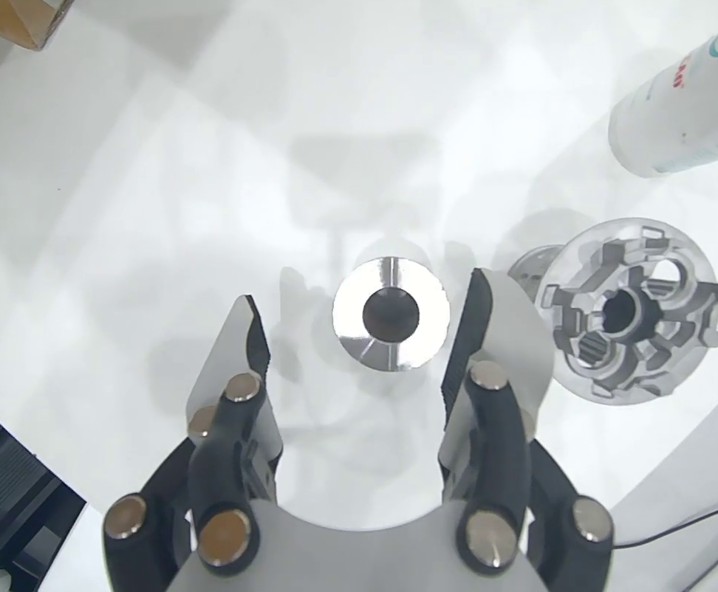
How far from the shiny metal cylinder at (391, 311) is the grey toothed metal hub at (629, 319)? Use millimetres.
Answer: Close to 78mm.
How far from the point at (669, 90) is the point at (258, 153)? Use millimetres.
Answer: Close to 164mm.
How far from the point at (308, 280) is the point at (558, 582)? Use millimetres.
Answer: Close to 138mm.
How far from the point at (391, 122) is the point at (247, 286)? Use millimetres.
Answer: Close to 102mm.
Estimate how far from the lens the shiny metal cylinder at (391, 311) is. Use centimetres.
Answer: Roughly 12.1cm from the viewpoint.
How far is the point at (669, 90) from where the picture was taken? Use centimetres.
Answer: Somewhere near 10.7cm.
